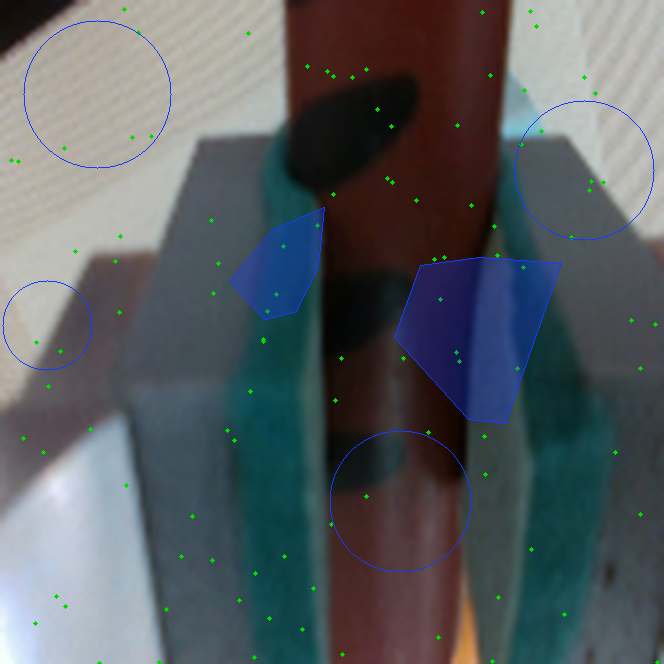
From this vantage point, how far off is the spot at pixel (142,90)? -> I'd say 19.0 centimeters.
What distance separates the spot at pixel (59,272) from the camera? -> The depth is 20.7 centimeters.
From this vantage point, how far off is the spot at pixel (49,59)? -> 18.4 centimeters.
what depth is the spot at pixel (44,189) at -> Roughly 19.7 centimeters from the viewpoint.
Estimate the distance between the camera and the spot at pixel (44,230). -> 20.2 centimeters.
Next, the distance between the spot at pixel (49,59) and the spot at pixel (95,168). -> Roughly 2.6 centimeters.
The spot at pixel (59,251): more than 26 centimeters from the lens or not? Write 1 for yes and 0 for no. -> 0
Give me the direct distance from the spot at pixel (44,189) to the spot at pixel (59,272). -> I'd say 2.1 centimeters.
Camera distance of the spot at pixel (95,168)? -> That's 19.7 centimeters.
